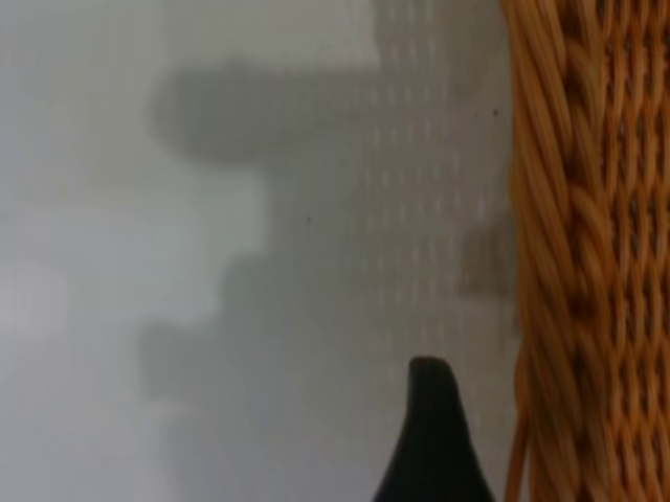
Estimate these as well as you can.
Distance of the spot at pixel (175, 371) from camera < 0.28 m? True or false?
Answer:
True
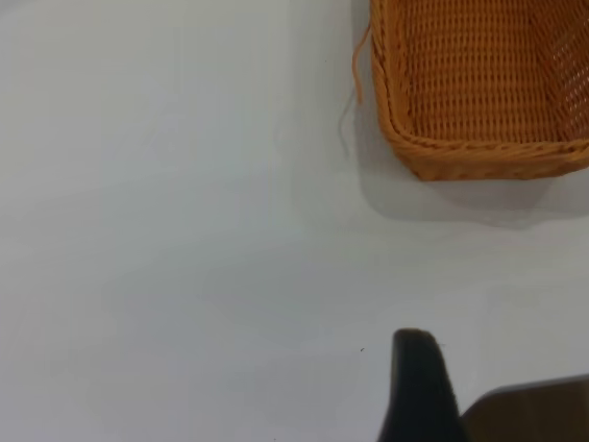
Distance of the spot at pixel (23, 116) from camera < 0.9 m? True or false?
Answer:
True
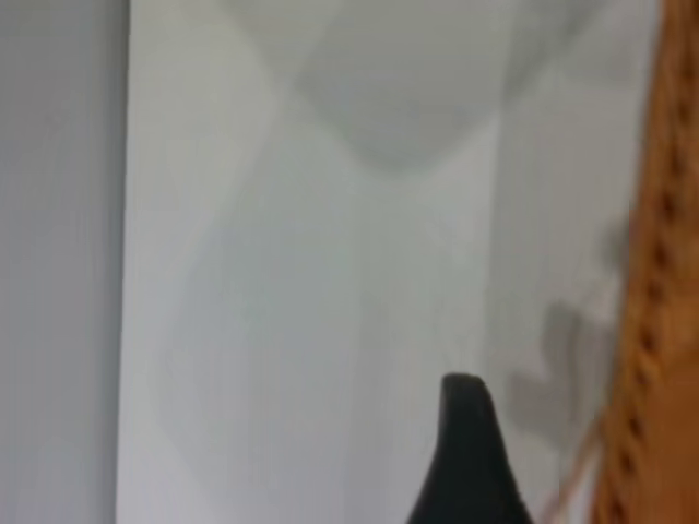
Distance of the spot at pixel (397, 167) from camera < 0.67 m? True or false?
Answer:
True
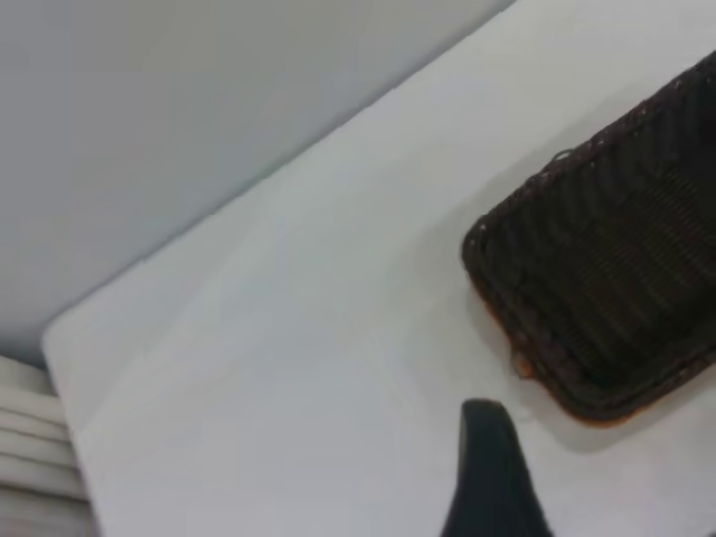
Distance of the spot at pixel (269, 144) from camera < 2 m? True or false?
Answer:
True
